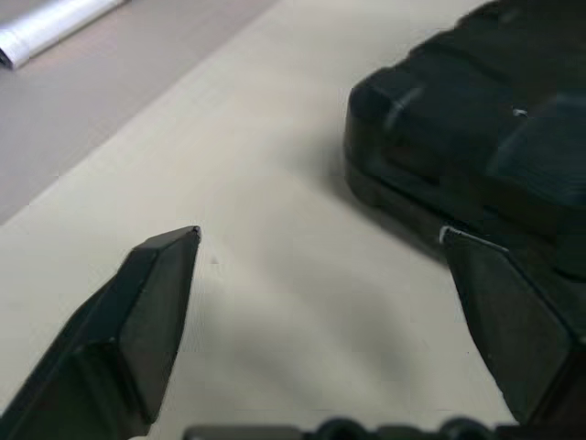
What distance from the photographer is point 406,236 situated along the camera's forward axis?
6.18 inches

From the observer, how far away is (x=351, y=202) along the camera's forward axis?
0.17m

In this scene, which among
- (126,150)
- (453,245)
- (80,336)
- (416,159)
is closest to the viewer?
(80,336)

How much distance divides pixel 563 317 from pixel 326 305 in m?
0.09

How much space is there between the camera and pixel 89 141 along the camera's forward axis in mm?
228

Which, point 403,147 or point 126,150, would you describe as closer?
point 403,147

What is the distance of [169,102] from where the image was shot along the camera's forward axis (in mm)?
246

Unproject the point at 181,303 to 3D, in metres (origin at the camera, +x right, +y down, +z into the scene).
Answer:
(-0.027, 0.020, 0.087)

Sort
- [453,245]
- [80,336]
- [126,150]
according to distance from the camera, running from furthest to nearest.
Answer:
1. [126,150]
2. [453,245]
3. [80,336]

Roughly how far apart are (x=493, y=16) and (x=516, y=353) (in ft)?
0.62

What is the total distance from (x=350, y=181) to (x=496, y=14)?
0.410 feet

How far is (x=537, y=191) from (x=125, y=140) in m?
0.21

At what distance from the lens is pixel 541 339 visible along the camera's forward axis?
0.211 feet

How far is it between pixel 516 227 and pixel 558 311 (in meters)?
0.07

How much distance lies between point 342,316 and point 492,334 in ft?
0.20

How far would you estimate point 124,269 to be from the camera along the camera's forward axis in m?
0.07

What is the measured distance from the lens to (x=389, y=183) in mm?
152

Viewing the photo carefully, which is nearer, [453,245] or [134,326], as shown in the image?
[134,326]

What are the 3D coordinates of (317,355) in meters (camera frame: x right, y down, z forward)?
(0.008, 0.047, 0.126)

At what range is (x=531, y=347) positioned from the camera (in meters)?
0.07

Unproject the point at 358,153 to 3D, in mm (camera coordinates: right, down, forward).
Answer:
(28, -29, 159)

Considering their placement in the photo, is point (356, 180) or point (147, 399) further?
point (356, 180)

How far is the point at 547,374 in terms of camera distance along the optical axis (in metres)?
0.06
